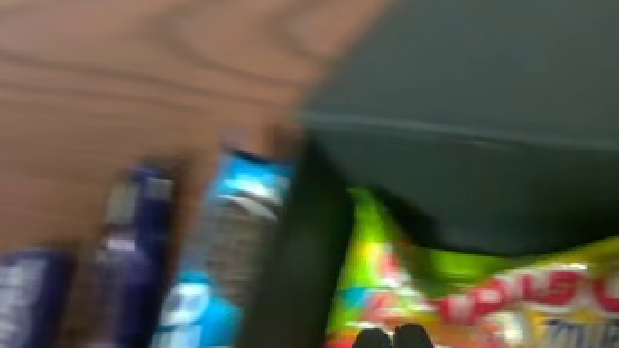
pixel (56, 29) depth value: 43.4 cm
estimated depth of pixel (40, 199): 36.2 cm
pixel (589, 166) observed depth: 16.2 cm
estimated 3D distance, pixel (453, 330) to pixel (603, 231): 6.2 cm
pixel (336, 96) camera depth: 20.9 cm
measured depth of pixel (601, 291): 18.5 cm
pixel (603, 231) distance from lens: 19.1 cm
